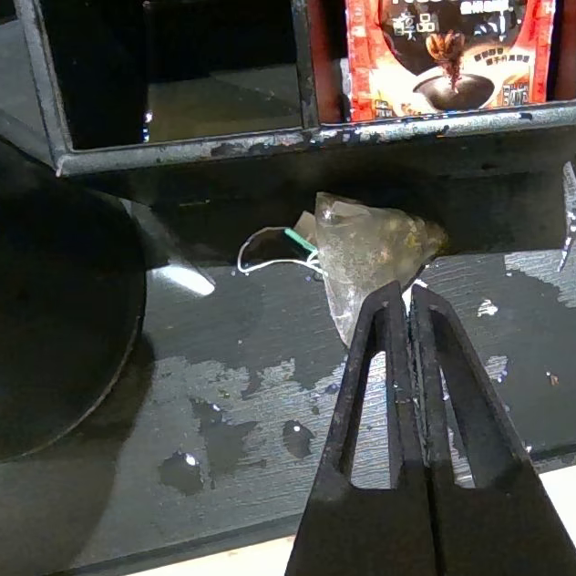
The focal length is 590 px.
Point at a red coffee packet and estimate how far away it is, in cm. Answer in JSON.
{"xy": [449, 56], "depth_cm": 18.9}
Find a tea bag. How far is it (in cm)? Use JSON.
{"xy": [380, 242], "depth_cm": 20.3}
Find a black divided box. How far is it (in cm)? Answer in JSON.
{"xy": [190, 85], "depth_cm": 23.0}
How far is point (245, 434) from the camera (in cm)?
22.4
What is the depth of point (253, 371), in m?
0.226
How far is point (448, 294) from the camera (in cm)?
22.3
